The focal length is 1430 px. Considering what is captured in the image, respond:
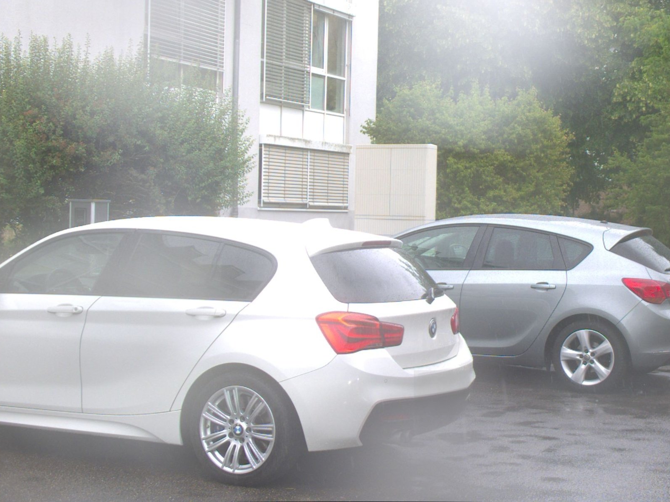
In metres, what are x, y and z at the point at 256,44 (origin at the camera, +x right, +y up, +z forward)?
(-1.52, 3.99, 27.83)

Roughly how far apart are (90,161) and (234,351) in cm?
826

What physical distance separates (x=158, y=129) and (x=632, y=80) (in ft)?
92.4

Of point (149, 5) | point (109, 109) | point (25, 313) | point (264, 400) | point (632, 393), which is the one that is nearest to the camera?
point (264, 400)

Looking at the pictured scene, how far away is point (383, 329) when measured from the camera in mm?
7643

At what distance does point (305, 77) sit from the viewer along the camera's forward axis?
29.8 meters

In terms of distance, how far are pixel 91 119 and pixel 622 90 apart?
3052 cm

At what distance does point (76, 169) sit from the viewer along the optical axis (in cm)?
1527

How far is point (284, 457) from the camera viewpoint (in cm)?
764

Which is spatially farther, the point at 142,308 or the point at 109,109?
the point at 109,109

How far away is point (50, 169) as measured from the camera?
49.7 feet

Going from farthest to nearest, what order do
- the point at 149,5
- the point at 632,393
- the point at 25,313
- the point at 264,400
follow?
the point at 149,5
the point at 632,393
the point at 25,313
the point at 264,400

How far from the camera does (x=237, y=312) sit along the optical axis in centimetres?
781

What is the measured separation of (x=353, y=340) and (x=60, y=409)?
1.86 metres

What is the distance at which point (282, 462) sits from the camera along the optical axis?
765cm

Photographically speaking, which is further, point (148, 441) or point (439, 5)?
point (439, 5)

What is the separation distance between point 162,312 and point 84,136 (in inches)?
307

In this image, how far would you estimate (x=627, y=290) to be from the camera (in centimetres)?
1205

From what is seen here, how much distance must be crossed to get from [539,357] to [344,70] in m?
22.4

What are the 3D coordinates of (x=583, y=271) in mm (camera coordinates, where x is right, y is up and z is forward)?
(2123, -174, 12226)

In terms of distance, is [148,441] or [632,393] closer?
[148,441]

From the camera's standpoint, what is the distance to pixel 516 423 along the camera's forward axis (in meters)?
10.5

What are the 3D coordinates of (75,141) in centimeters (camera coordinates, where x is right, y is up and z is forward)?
(-278, 117, 1537)
